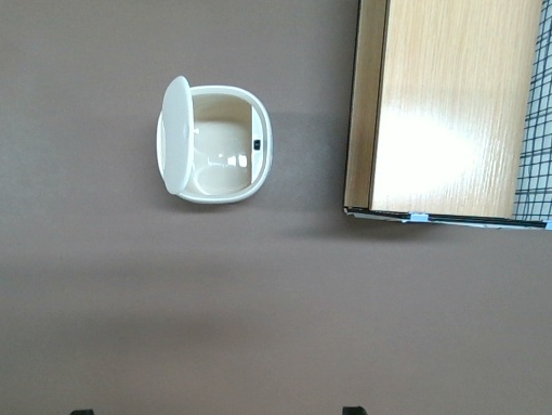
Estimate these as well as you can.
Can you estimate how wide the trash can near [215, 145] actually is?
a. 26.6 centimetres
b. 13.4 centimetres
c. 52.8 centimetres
b.
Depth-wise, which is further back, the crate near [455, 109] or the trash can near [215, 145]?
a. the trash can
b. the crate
a.
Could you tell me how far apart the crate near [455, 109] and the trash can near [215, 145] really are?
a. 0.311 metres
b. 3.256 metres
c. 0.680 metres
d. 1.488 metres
a.
